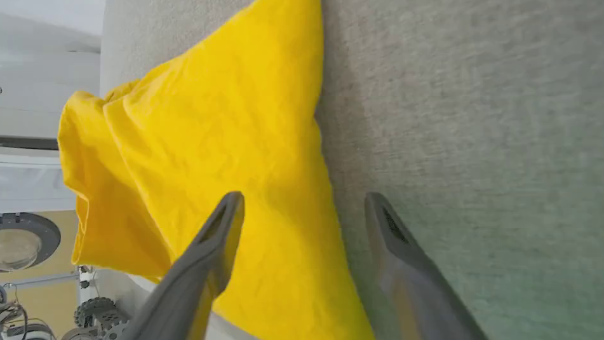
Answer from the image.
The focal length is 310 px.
Comparing the point at (x=475, y=80) with the point at (x=268, y=156), the object at greater depth is the point at (x=268, y=156).
Comparing the point at (x=491, y=164) with the point at (x=234, y=107), the object at greater depth is the point at (x=234, y=107).
Comparing the point at (x=261, y=110) with the point at (x=555, y=147), the object at greater depth is the point at (x=261, y=110).
From the lens, the point at (x=440, y=316) is about 6.4 centimetres away.
The vector from the point at (x=268, y=156) to the point at (x=440, y=316) has a length of 7.8 centimetres.
distance from the point at (x=555, y=147) to the point at (x=491, y=164) is roughly 1.5 centimetres
